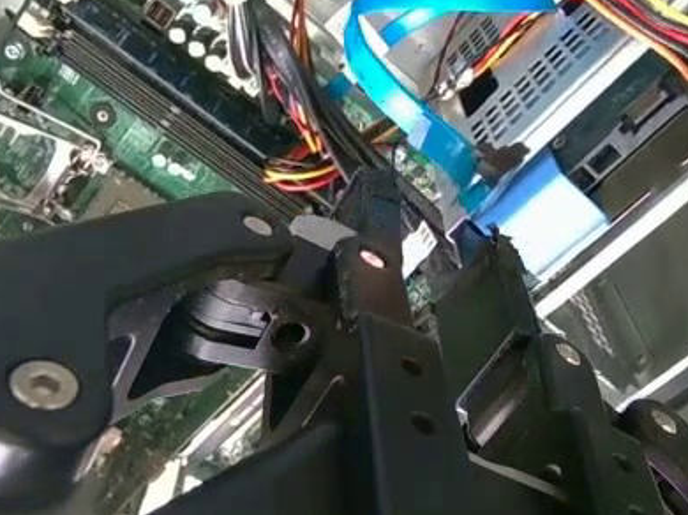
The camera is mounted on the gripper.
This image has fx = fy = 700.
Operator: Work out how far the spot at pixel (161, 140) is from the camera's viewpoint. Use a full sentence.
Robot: The distance from the camera to the spot at pixel (161, 140) is 33.1 cm.
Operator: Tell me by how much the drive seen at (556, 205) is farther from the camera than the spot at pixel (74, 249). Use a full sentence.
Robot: The depth gap between the spot at pixel (74, 249) and the farther drive seen at (556, 205) is 10.0 cm.
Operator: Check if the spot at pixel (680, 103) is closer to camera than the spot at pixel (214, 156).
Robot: Yes
